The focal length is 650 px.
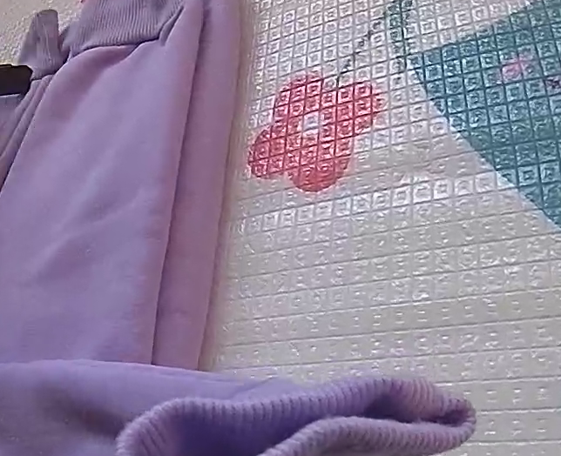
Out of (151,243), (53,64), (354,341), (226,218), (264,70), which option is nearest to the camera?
(354,341)

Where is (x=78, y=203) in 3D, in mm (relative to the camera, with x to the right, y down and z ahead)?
(-85, -12, 270)

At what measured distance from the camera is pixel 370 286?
213 millimetres

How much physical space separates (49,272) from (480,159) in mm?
175

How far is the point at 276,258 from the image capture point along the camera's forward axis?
0.786 ft

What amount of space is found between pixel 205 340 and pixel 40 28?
0.861 ft

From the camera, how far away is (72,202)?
0.274m

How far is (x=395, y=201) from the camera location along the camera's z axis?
0.225 meters

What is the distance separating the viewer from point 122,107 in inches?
11.55

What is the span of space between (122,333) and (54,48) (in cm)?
23.7

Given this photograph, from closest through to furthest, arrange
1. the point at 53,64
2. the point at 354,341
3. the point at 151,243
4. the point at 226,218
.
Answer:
the point at 354,341 → the point at 151,243 → the point at 226,218 → the point at 53,64

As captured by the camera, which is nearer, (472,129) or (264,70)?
(472,129)

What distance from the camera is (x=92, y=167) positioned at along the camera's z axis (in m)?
0.279

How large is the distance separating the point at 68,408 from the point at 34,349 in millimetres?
62

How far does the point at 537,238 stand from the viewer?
0.191 metres

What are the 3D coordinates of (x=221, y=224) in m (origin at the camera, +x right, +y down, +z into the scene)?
(-0.024, -0.001, 0.262)

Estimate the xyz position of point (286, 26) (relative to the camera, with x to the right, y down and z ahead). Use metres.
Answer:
(0.005, -0.098, 0.304)

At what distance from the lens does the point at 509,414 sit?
169 mm

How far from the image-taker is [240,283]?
24.3 cm

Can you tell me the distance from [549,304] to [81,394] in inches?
5.68

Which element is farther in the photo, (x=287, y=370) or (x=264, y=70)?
(x=264, y=70)

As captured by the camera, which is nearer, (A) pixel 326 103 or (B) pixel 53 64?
(A) pixel 326 103

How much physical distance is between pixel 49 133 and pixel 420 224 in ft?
0.651
